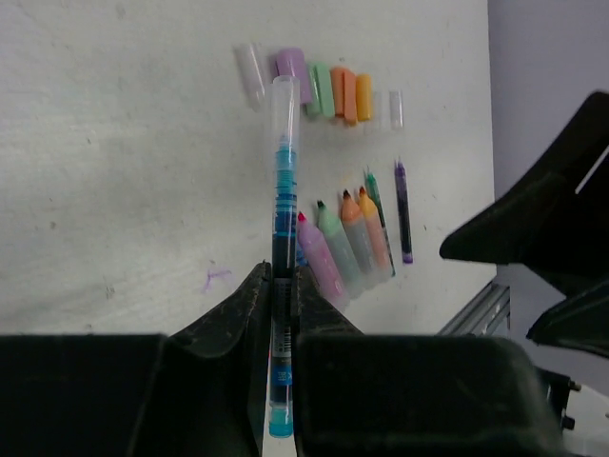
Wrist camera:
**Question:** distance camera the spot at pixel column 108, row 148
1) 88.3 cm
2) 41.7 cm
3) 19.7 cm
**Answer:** 3

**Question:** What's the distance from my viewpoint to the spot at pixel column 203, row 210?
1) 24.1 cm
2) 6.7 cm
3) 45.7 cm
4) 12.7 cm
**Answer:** 1

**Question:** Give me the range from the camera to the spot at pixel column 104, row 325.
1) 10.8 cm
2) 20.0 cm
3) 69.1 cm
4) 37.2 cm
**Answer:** 2

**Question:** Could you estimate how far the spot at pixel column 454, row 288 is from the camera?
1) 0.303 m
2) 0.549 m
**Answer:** 2

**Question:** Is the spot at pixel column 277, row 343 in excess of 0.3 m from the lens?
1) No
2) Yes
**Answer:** 1

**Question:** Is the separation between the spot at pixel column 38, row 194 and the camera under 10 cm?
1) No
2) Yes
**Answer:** 1

